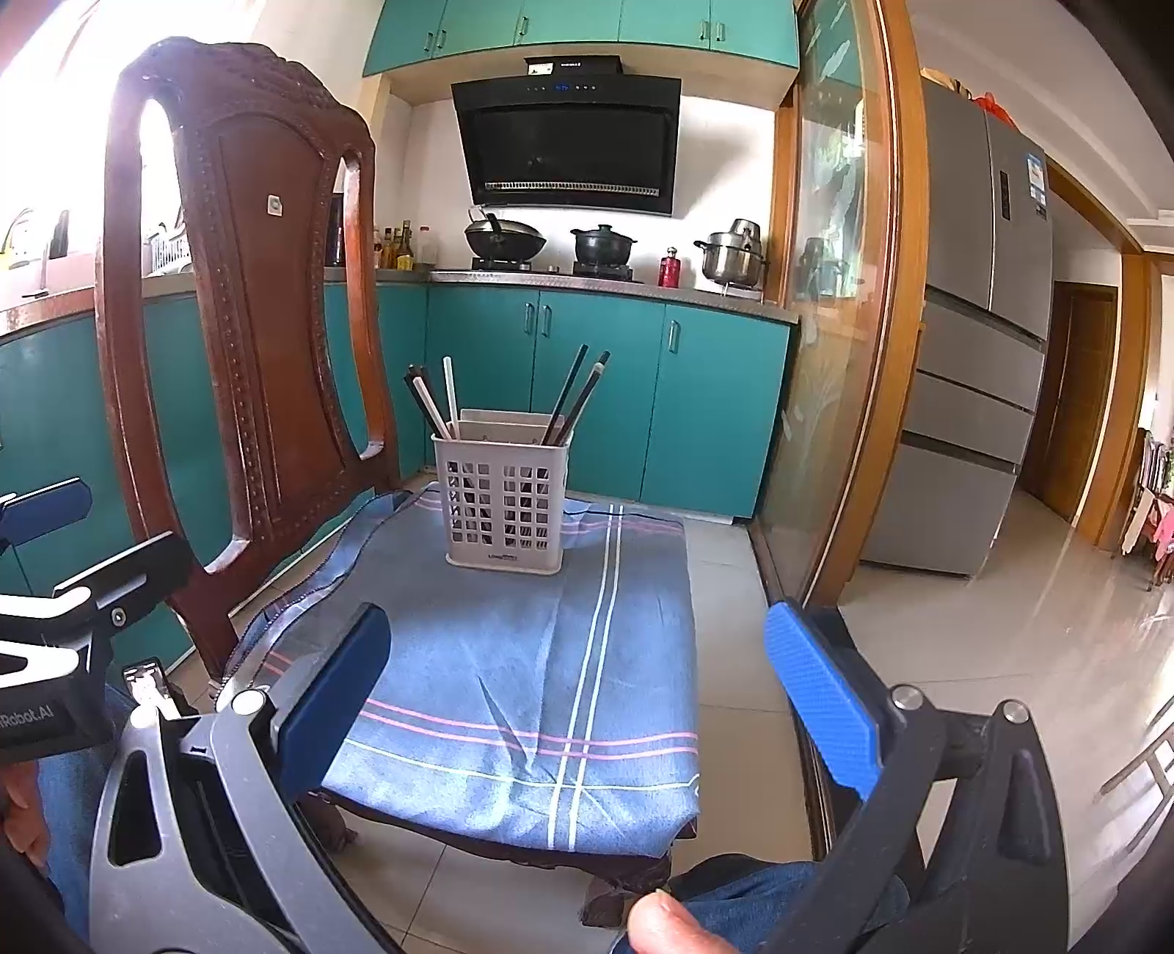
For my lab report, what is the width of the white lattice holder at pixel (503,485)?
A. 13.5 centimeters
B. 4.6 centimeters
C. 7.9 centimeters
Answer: A
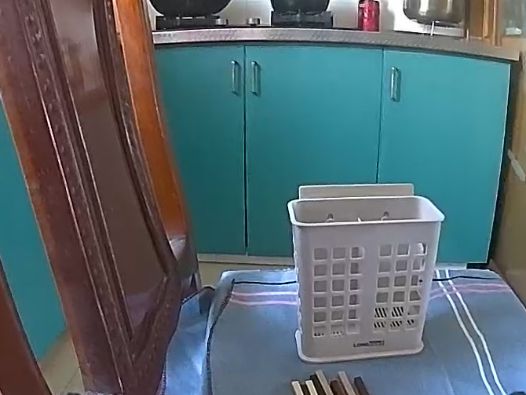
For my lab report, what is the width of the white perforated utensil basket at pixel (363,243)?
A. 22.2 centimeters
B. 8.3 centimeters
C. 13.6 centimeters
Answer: C
